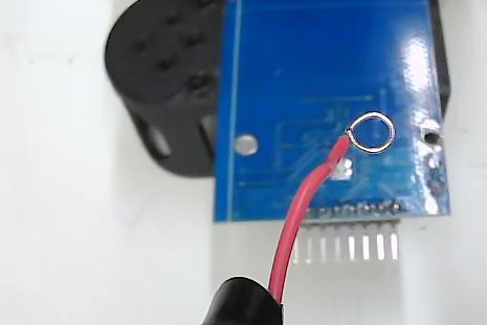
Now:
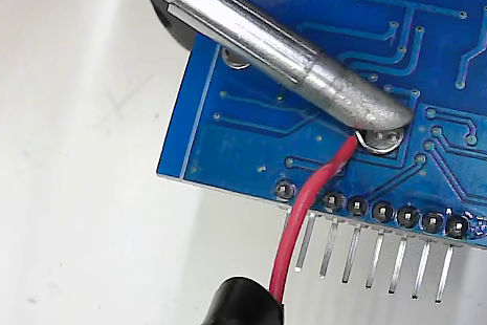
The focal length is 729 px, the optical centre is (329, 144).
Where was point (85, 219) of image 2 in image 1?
[128, 303]
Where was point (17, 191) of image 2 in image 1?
[68, 296]
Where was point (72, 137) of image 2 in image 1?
[103, 249]
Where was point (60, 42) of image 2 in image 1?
[74, 185]
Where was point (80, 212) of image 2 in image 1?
[123, 298]
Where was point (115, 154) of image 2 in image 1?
[140, 253]
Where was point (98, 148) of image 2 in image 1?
[126, 252]
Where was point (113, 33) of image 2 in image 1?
[115, 171]
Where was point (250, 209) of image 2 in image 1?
[247, 267]
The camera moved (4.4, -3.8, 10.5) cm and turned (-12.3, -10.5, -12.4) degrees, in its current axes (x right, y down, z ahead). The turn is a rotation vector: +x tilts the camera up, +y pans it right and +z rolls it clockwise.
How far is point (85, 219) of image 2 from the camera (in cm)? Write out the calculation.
In image 1: (128, 303)
Lens distortion: too large to triangulate
Estimated depth ≈ 23.7 cm
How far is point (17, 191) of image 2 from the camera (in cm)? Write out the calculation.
In image 1: (68, 296)
Lens distortion: too large to triangulate
Estimated depth ≈ 24.4 cm
